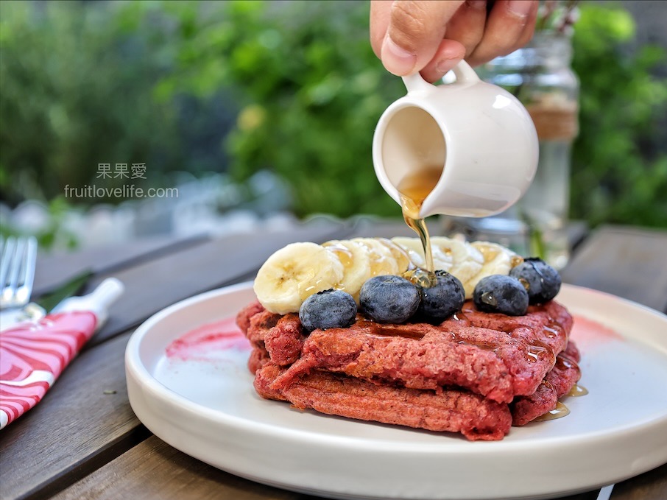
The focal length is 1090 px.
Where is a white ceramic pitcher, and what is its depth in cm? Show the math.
Position in the image: (458, 144)
Opposite edges: (378, 124), (536, 163)
Size in pixels = sqrt((536 - 378)**2 + (163 - 124)**2) = 163 px
Actual size ~ 5.0 cm
Depth = focal length * actual size / size in pixels = 1090 * 5.0 / 163 = 33.4 cm
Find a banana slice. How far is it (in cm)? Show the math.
Position in the image: (296, 276)
Opposite edges: (256, 295), (337, 256)
Size in pixels = sqrt((337 - 256)**2 + (295 - 256)**2) = 90 px
Actual size ~ 2.8 cm
Depth = focal length * actual size / size in pixels = 1090 * 2.8 / 90 = 33.9 cm
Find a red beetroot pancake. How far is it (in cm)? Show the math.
Position in the image: (420, 368)
Opposite edges: (249, 362), (577, 371)
Size in pixels = sqrt((577 - 249)**2 + (371 - 362)**2) = 328 px
Actual size ~ 9.2 cm
Depth = focal length * actual size / size in pixels = 1090 * 9.2 / 328 = 30.6 cm
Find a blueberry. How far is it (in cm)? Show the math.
Position in the image: (389, 299)
Opposite edges: (358, 297), (418, 301)
Size in pixels = sqrt((418 - 358)**2 + (301 - 297)**2) = 60 px
Actual size ~ 1.7 cm
Depth = focal length * actual size / size in pixels = 1090 * 1.7 / 60 = 30.9 cm
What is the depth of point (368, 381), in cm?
30.4
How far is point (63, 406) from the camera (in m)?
0.323
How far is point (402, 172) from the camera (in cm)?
35.2
